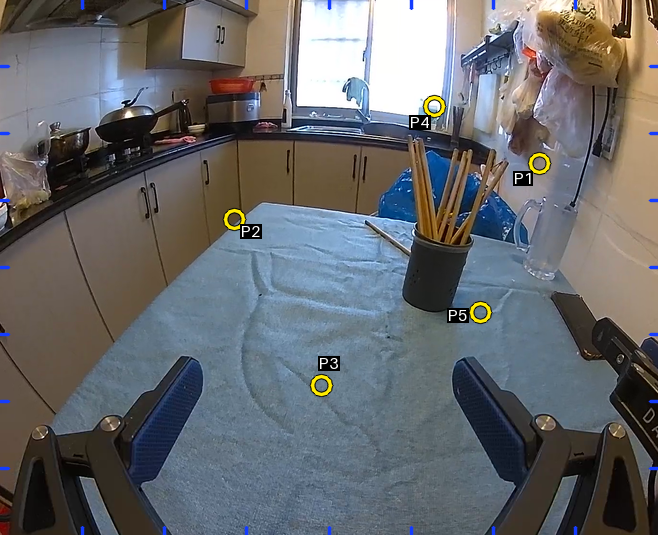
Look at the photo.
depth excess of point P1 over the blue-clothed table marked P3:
0.540 m
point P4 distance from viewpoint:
1.763 m
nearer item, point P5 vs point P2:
Point P5
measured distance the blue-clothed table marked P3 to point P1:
1.050 m
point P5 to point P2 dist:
1.630 m
